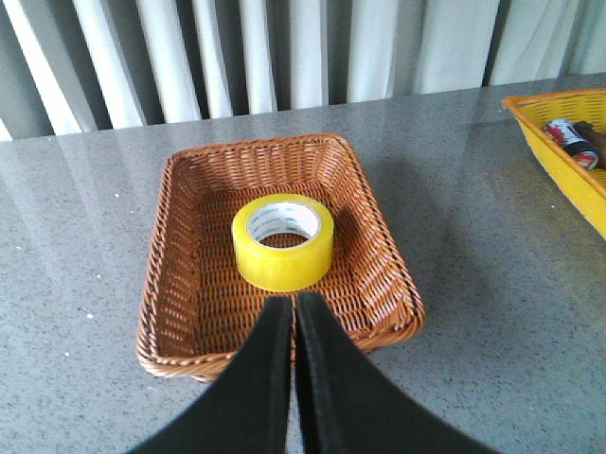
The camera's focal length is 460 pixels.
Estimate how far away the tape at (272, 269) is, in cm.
48.3
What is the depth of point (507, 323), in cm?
46.6
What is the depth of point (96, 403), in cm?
41.9
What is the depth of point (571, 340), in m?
0.448
